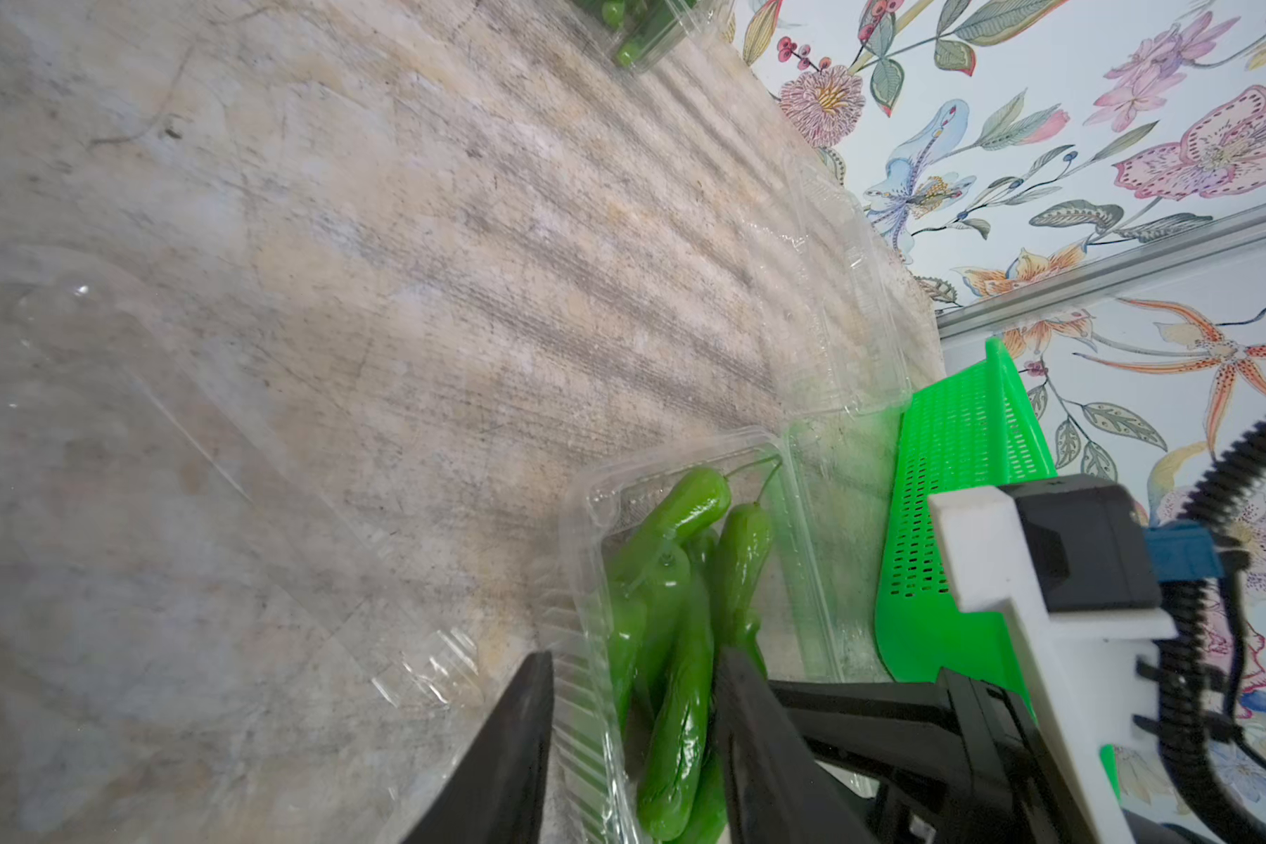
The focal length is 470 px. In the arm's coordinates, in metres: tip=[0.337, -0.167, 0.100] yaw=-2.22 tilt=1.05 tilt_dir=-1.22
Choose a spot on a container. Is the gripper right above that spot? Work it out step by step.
Container: pixel (634, 30)
Where the gripper would land: (451, 647)
Gap right in the image: about 0.057 m
Gap up in the image: about 0.312 m
Image right, in the arm's axes = (cos(yaw), sin(yaw)) = (cos(-2.22), sin(-2.22)) = (-0.605, -0.797)
Image up, in the arm's axes = (-sin(yaw), cos(yaw)) = (0.797, -0.605)
Move = gap right * image right + gap up * image up = 0.057 * (-0.605, -0.797) + 0.312 * (0.797, -0.605) = (0.214, -0.234) m
Goal = tip + move = (0.337, -0.167) + (0.214, -0.234) = (0.551, -0.401) m
Length of the move = sqrt(0.214^2 + (-0.234)^2) = 0.317 m
Lined up (within 0.02 m)? 0.317 >= 0.02, so no
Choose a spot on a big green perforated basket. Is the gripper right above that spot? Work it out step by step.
Big green perforated basket: pixel (971, 441)
Where the gripper would land: (451, 647)
Gap right in the image: about 0.394 m
Gap up in the image: about 0.129 m
Image right, in the arm's axes = (cos(yaw), sin(yaw)) = (cos(-2.22), sin(-2.22)) = (-0.605, -0.797)
Image up, in the arm's axes = (-sin(yaw), cos(yaw)) = (0.797, -0.605)
Move = gap right * image right + gap up * image up = 0.394 * (-0.605, -0.797) + 0.129 * (0.797, -0.605) = (-0.136, -0.392) m
Goal = tip + move = (0.337, -0.167) + (-0.136, -0.392) = (0.201, -0.559) m
Length of the move = sqrt((-0.136)^2 + (-0.392)^2) = 0.415 m
Lined up (within 0.02 m)? 0.415 >= 0.02, so no
